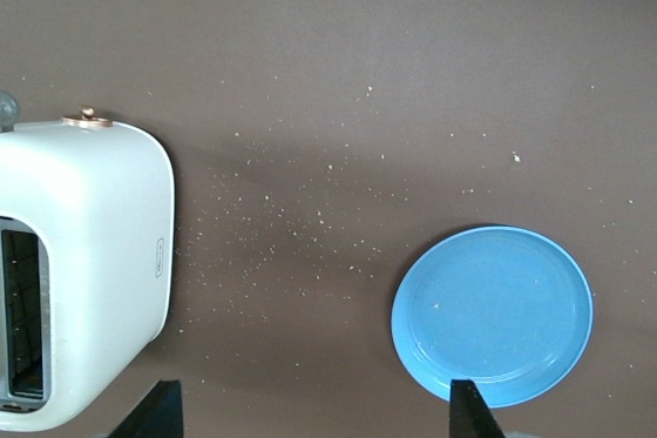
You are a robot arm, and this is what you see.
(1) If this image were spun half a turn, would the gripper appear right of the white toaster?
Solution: no
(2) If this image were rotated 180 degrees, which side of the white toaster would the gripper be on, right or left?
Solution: left
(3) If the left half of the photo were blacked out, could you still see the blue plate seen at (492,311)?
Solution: yes
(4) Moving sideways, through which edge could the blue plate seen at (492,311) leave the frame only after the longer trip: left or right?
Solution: left
